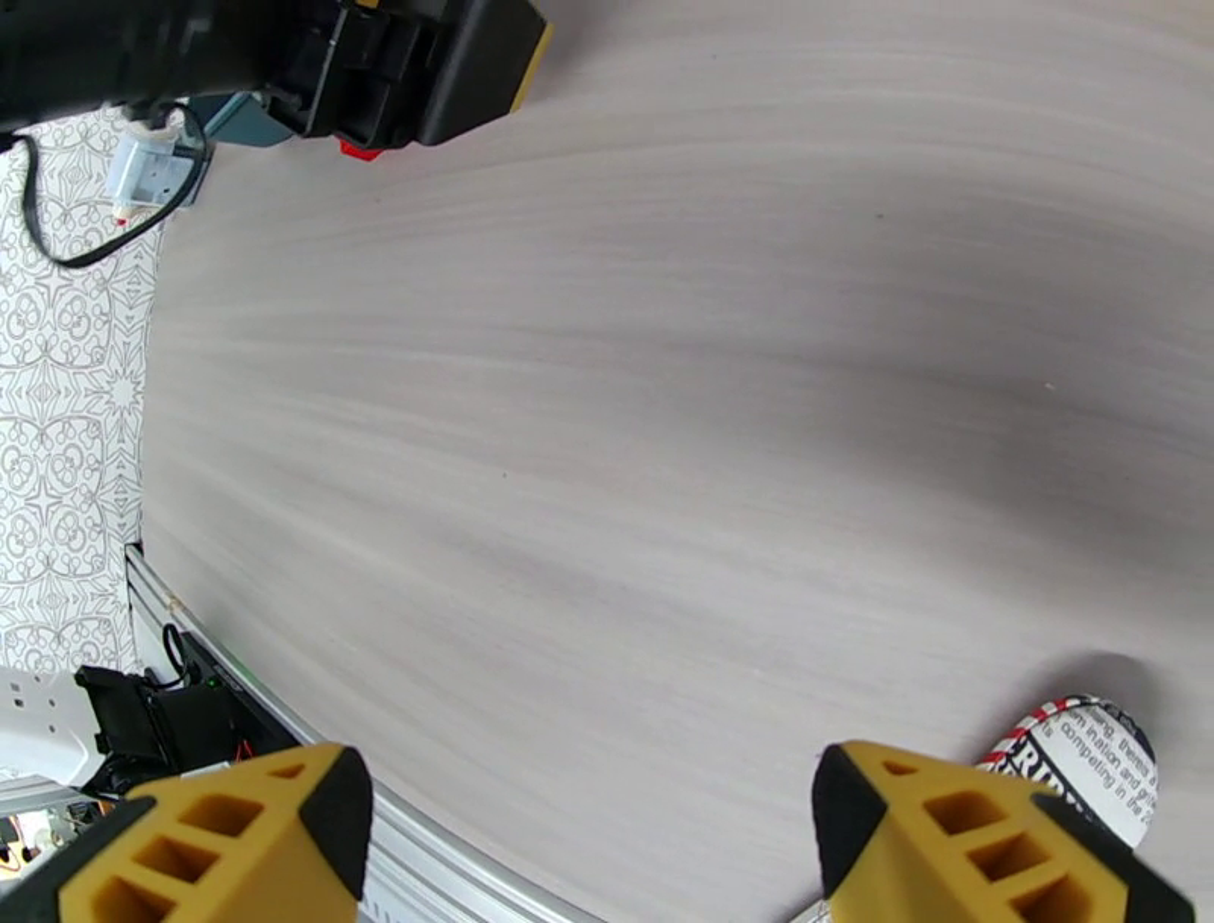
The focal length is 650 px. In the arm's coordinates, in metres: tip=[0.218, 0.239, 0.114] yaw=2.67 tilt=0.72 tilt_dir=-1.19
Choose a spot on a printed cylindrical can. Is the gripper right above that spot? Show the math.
Printed cylindrical can: at (1085, 759)
Going straight down, the gripper lands at: (809, 626)
Offset right in the picture ~ 0.088 m
Offset up in the picture ~ -0.025 m
Picture right, in the arm's axes = (cos(yaw), sin(yaw)) = (cos(2.67), sin(2.67)) = (-0.891, 0.454)
Picture up, in the arm's axes = (-sin(yaw), cos(yaw)) = (-0.454, -0.891)
Move = offset right * picture right + offset up * picture up = 0.088 * (-0.891, 0.454) + (-0.025) * (-0.454, -0.891) = (-0.067, 0.062) m
Target = tip + move = (0.218, 0.239) + (-0.067, 0.062) = (0.151, 0.301) m
Length of the move = sqrt((-0.067)**2 + 0.062**2) = 0.091 m
Lined up (within 0.02 m)? 0.091 >= 0.02, so no
